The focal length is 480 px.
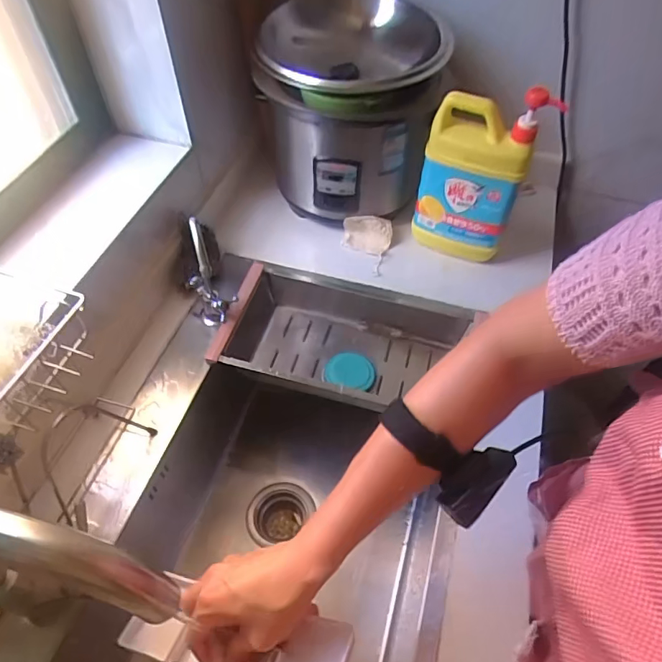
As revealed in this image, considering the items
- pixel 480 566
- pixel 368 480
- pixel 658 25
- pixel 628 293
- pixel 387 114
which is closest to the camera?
pixel 628 293

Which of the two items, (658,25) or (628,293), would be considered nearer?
(628,293)

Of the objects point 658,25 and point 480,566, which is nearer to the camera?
point 480,566

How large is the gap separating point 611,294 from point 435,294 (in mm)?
544

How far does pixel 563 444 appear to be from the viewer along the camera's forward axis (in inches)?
25.79

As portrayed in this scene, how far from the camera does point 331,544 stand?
371 mm

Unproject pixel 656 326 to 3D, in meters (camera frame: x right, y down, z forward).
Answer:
(0.177, -0.002, 0.262)

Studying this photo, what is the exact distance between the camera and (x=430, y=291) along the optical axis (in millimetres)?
815

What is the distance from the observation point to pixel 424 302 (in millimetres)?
782

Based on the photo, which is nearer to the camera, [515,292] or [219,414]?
[515,292]

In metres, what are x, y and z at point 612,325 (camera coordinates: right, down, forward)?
(0.164, -0.002, 0.280)

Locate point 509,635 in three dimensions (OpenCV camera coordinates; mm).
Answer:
(189, 323, 483)

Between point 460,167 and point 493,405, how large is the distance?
476 mm

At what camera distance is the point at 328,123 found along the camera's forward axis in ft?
2.337

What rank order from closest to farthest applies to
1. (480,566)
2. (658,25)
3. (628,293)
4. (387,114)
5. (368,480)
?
1. (628,293)
2. (368,480)
3. (480,566)
4. (387,114)
5. (658,25)

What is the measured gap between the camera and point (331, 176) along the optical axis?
774mm

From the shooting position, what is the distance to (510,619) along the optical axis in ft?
1.609

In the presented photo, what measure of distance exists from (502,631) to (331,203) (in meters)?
0.649

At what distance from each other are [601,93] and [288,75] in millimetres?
534

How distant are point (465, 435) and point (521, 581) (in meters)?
0.259

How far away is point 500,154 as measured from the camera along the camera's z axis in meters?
0.692

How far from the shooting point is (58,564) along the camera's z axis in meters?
0.205

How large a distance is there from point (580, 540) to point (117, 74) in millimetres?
791
